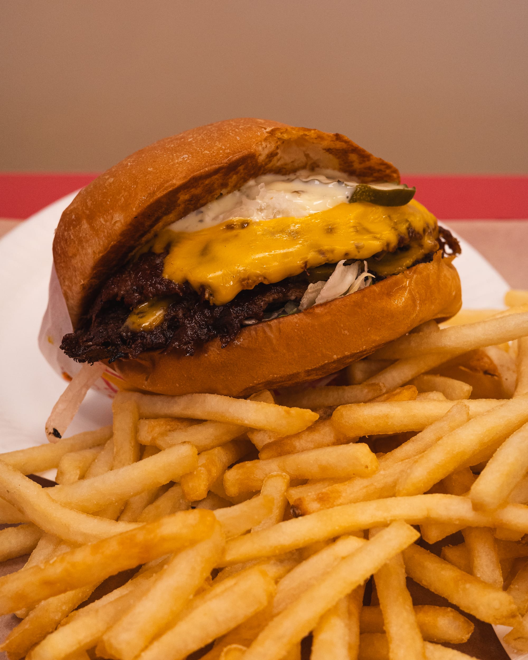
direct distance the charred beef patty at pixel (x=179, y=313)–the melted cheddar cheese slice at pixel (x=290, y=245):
35 millimetres
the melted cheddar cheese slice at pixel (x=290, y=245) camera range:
223 millimetres
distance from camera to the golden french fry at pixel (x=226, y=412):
215 millimetres
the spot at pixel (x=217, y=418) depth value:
217 millimetres
